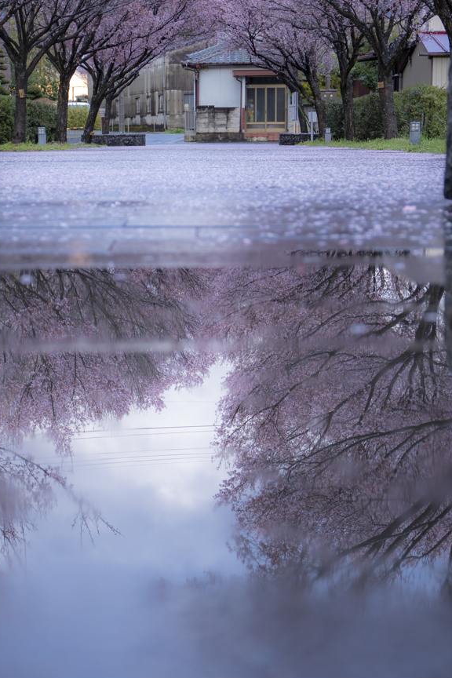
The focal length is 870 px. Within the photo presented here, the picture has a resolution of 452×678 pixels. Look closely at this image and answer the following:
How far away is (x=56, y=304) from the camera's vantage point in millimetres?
3554

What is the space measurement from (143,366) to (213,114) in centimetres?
4847

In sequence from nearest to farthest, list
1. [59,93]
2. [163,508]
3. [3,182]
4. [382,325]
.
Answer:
[163,508], [382,325], [3,182], [59,93]

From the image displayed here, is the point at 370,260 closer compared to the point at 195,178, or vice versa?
the point at 370,260

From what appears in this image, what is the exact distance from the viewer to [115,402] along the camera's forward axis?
88.1 inches

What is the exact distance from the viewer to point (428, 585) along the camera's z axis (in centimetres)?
130

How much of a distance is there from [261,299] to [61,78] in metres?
31.3

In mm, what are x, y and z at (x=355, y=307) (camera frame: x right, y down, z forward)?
(507, -125, 3408)

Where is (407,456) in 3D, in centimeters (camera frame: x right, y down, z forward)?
(39, 25, 184)

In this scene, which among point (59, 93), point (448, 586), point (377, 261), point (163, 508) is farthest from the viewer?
point (59, 93)

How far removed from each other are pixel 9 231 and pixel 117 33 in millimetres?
32154

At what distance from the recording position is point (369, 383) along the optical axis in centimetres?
236

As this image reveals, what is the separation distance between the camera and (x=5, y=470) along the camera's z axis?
180 cm

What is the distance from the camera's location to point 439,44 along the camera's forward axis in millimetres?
42751

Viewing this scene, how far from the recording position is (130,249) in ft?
16.2

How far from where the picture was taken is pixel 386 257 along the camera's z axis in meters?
4.70

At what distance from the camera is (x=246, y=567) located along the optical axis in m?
1.37

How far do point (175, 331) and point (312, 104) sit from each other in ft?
125

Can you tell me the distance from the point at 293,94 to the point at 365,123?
17.7m

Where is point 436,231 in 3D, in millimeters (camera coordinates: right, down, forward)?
(1354, -688, 5587)

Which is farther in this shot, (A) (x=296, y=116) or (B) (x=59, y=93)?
(A) (x=296, y=116)

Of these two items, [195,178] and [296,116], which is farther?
[296,116]

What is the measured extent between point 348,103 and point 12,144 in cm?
1180
